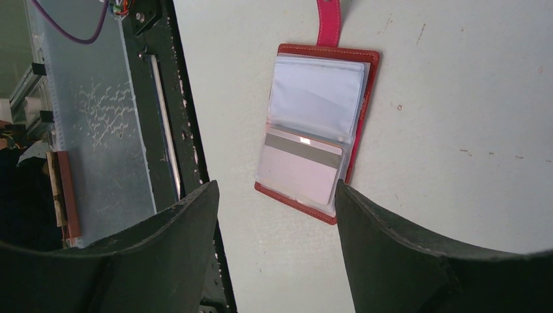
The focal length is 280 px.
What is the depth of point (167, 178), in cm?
42.0
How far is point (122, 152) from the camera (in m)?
0.49
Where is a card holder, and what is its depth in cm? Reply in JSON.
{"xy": [300, 169], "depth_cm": 27.4}
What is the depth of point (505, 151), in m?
0.19
